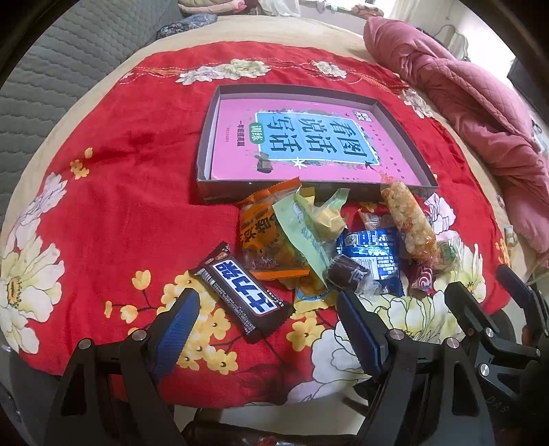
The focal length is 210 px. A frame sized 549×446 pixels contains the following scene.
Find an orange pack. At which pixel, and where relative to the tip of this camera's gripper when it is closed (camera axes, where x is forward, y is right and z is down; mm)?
(264,237), offset (37, -4, -33)

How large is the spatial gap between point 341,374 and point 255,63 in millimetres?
585

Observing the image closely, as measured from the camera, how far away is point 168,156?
235 millimetres

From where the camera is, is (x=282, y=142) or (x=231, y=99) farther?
(x=231, y=99)

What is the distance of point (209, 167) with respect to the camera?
0.733 ft

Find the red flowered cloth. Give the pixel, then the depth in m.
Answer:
[113, 206], 0.185 m

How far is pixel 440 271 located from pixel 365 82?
0.478m

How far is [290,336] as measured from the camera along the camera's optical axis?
15.1 cm

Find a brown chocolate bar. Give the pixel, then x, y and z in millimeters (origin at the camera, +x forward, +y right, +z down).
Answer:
(244, 292), at (153, -19, 42)

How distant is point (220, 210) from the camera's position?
0.203 meters

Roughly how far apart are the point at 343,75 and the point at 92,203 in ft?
1.912

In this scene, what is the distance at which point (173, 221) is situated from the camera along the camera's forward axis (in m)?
0.189

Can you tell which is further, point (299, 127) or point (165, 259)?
point (299, 127)

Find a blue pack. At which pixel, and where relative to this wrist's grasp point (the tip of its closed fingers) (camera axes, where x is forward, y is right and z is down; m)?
[374, 254], offset (0.046, 0.096, -0.017)

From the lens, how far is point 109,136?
23.4 cm

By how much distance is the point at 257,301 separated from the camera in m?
0.150

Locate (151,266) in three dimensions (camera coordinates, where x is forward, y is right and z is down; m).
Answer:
(0.166, -0.105, 0.028)

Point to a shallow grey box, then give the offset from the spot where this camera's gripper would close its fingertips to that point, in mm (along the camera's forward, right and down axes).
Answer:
[206,151], offset (91, -73, -130)

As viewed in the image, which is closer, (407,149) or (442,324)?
(442,324)

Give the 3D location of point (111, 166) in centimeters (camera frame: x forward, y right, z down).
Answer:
(22.3, -22.3, -9.6)

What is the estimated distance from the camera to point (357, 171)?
0.248 meters

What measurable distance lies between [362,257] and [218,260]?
124 millimetres
